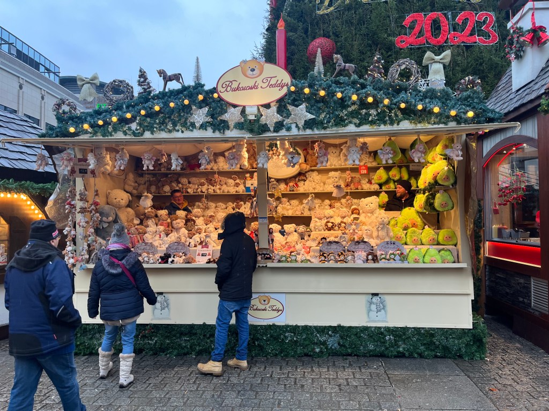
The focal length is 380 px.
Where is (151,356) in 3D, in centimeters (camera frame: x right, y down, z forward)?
(-163, 202, 509)

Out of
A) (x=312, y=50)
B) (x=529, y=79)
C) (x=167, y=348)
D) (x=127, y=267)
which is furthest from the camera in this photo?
(x=312, y=50)

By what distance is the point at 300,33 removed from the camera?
17156 millimetres

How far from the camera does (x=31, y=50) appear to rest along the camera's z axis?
60.7 ft

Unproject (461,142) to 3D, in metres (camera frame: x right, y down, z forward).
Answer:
(2.43, -0.83, 4.97)

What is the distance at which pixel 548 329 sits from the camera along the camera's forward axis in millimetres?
5219

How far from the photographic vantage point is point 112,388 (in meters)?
4.14

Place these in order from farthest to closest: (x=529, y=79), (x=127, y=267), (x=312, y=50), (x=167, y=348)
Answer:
(x=312, y=50) → (x=529, y=79) → (x=167, y=348) → (x=127, y=267)

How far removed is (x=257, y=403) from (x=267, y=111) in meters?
3.44

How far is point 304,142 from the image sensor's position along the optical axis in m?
7.29

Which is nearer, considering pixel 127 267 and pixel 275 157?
pixel 127 267

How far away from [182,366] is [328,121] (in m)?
3.62

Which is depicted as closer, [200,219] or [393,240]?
[393,240]

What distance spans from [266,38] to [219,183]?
1350 cm

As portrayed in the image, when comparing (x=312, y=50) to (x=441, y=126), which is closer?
(x=441, y=126)

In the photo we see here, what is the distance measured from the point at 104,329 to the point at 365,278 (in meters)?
3.60

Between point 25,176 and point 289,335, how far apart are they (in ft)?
18.1

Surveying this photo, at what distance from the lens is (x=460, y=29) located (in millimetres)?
15156

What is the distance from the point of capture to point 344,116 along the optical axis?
4.96 m

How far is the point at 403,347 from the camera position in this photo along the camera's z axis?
15.9 ft

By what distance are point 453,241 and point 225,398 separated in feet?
11.9

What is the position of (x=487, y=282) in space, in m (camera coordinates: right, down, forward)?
(4.09, 1.48, 7.34)

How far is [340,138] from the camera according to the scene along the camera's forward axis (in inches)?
191
